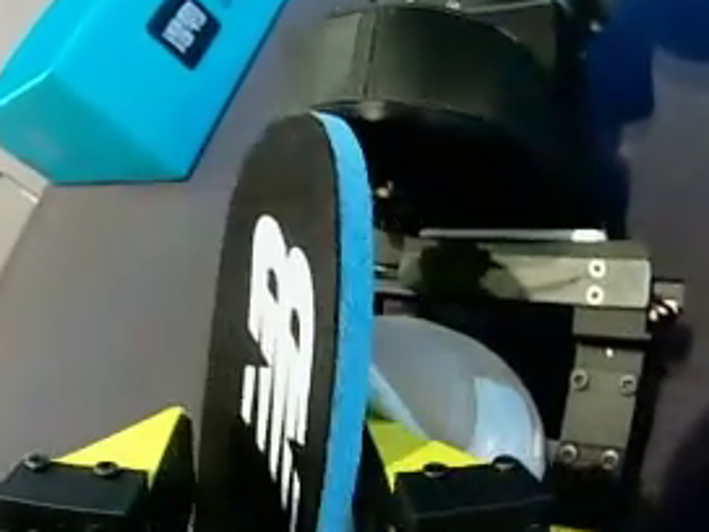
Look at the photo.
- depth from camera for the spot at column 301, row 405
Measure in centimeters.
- About 8.5 cm
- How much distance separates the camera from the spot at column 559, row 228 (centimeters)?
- About 15.0 cm
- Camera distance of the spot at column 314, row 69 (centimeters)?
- About 11.2 cm
